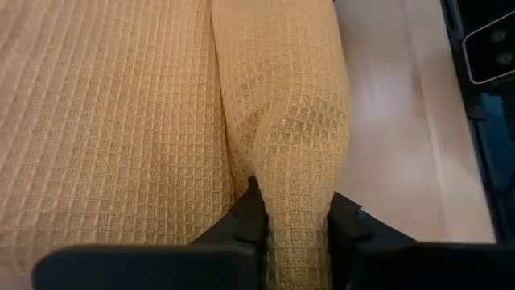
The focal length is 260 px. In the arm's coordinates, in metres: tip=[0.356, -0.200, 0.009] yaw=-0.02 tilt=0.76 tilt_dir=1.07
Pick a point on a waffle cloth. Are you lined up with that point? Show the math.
Waffle cloth: pixel (172, 97)
Going straight down, the gripper lands at: (283, 193)
Error right in the picture ≈ -0.047 m
Error up in the picture ≈ 0.045 m
Picture right, in the arm's axes = (cos(yaw), sin(yaw)) = (cos(-0.02), sin(-0.02)) = (1.000, -0.020)
Picture up, in the arm's axes = (-sin(yaw), cos(yaw)) = (0.020, 1.000)
Move = error right × picture right + error up × picture up = -0.047 × (1.000, -0.020) + 0.045 × (0.020, 1.000) = (-0.046, 0.046) m
New position = tip + move = (0.356, -0.200) + (-0.046, 0.046) = (0.310, -0.154) m
Distance to move = √((-0.046)² + 0.046²) = 0.065 m
Lined up (within 0.02 m)? 0.065 ≥ 0.02, so no
